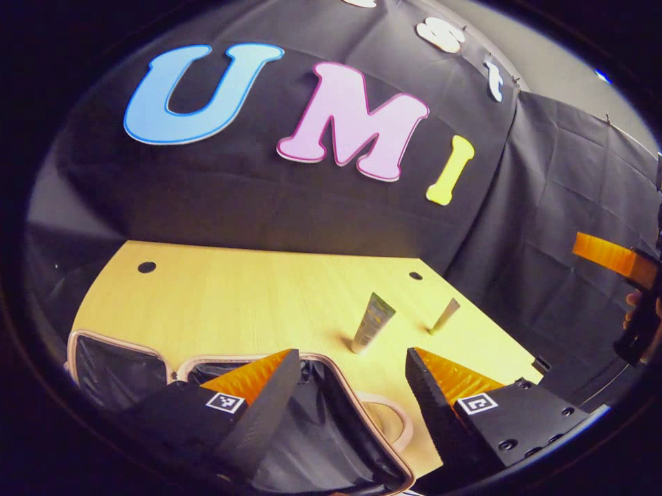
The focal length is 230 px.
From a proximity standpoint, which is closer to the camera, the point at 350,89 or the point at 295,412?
the point at 295,412

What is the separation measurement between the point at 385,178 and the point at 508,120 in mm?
738

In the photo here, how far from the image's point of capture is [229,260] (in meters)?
0.574

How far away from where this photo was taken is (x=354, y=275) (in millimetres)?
669

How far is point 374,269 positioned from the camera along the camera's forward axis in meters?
0.737

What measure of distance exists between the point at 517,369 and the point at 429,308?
0.376m

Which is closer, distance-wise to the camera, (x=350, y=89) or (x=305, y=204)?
(x=350, y=89)

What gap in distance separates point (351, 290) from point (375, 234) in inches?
9.59

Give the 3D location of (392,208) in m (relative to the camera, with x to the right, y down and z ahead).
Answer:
(0.193, -0.145, 0.676)

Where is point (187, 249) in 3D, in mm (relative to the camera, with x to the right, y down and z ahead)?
(-424, 1, 553)

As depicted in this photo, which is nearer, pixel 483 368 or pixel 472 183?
pixel 483 368

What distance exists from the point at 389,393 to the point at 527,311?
0.960m

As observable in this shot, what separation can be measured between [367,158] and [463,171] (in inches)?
16.41

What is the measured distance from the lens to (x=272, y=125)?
42.2 centimetres

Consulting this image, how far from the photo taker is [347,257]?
2.497 feet

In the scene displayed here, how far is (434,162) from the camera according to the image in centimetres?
60.6

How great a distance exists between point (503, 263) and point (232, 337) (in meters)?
1.102

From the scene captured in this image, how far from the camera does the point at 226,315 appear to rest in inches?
16.15

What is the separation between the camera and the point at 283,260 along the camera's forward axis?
648 millimetres

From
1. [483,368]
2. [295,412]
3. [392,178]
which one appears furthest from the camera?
[392,178]

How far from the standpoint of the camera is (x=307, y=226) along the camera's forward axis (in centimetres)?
63.6

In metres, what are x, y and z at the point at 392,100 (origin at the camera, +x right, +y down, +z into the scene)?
(0.144, -0.439, 0.439)

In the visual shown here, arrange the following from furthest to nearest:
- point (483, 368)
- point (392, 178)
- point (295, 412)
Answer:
point (392, 178) → point (483, 368) → point (295, 412)
